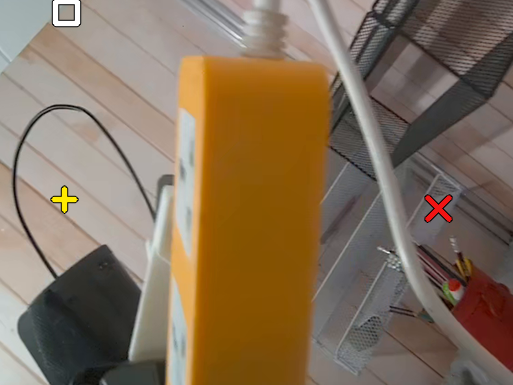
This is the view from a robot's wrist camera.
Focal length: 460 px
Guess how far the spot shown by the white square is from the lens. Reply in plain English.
Around 91.2 centimeters.
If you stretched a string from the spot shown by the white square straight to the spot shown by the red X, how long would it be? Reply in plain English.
They're about 78.1 centimeters apart.
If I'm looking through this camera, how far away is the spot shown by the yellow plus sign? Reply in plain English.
Maybe 84.6 centimeters.
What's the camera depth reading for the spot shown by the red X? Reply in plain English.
Maybe 73.6 centimeters.
